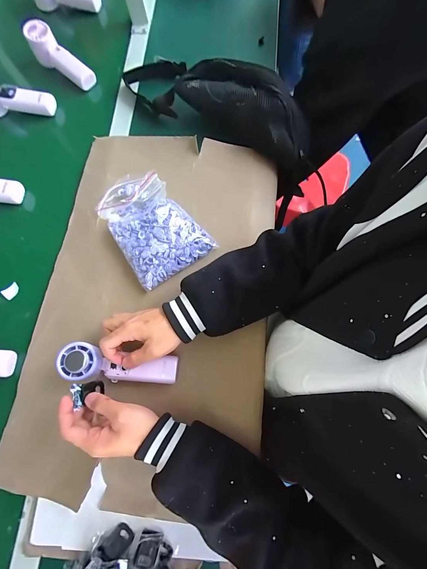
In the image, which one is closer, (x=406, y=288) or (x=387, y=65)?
(x=406, y=288)

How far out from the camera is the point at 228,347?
429 mm

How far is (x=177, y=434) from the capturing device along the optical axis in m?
0.327

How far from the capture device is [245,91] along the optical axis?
532mm

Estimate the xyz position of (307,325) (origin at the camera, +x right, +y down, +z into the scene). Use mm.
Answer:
(109, 51, 291)

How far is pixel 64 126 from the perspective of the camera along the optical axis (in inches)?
27.25

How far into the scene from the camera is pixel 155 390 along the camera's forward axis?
38.7cm

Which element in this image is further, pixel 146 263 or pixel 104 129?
pixel 104 129

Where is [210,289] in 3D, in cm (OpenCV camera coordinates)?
(-0.2, 1.2, 35.6)

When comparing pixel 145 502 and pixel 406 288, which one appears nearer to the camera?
pixel 406 288

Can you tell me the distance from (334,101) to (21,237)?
63.0 centimetres

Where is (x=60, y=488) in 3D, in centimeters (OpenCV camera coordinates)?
(-21.1, 28.7, 33.4)

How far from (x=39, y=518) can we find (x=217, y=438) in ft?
0.910

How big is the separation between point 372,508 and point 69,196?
94.6cm

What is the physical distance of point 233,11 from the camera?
0.779m

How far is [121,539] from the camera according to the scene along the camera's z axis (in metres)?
0.312

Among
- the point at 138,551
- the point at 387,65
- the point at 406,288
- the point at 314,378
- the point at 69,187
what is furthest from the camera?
the point at 69,187

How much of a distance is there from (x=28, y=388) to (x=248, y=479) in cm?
36.5

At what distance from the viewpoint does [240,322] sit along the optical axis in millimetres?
392

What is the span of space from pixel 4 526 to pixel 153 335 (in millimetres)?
443

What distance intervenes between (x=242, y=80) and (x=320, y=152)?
0.201 m

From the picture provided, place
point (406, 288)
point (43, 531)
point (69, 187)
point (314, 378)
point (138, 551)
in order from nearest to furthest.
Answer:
1. point (406, 288)
2. point (314, 378)
3. point (138, 551)
4. point (43, 531)
5. point (69, 187)

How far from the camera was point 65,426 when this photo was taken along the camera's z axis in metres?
0.298
